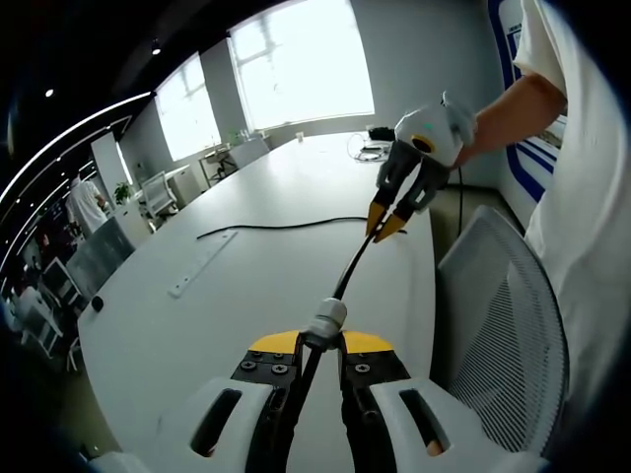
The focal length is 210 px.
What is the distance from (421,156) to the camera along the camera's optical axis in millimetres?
218

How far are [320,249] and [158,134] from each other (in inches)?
204.65

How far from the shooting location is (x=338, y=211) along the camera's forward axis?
2.067 ft

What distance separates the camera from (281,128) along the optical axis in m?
2.455

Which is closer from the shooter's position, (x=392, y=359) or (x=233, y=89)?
(x=392, y=359)

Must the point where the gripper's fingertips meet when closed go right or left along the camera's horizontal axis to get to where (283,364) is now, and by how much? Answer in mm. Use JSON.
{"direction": "left", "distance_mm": 19}

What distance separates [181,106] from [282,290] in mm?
4255

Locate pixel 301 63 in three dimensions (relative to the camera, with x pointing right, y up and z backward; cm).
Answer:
(-21.4, 210.3, -184.3)

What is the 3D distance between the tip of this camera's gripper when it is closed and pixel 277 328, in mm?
261

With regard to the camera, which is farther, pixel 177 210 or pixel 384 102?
pixel 177 210

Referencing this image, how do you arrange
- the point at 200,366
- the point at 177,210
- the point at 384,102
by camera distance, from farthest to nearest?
1. the point at 177,210
2. the point at 384,102
3. the point at 200,366

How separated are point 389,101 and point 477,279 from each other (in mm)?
2241

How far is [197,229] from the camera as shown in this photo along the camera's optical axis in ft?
2.441

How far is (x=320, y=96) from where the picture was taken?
2.068m

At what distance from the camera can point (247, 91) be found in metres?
2.255

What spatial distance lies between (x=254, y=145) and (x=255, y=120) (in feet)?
4.200

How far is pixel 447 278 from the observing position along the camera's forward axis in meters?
0.345

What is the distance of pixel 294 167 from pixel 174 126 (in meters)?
3.856

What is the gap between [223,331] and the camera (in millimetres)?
350

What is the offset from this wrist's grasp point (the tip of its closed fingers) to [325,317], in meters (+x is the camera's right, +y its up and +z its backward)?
(0.000, 0.013, 0.001)

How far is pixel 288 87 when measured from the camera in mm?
2096

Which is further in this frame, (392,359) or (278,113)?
(278,113)

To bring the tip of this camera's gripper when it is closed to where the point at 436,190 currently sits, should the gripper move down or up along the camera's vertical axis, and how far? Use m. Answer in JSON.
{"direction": "up", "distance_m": 0.117}

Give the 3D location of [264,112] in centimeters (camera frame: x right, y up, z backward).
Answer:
(-74.2, 172.6, -241.6)

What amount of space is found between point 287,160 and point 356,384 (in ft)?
4.624

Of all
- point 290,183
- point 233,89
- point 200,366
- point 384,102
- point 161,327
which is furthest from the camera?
point 233,89

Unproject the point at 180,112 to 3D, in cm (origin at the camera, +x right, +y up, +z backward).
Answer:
(-262.6, 240.2, -278.3)
